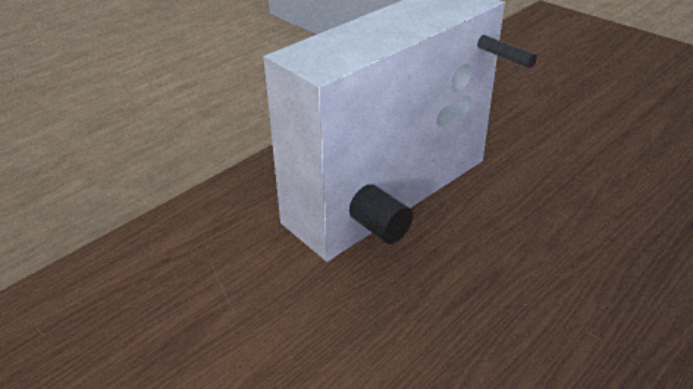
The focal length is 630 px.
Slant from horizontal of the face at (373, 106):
90 degrees
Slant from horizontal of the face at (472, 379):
0 degrees
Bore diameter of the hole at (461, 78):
1 in
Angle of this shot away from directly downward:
50 degrees
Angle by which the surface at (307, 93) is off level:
90 degrees
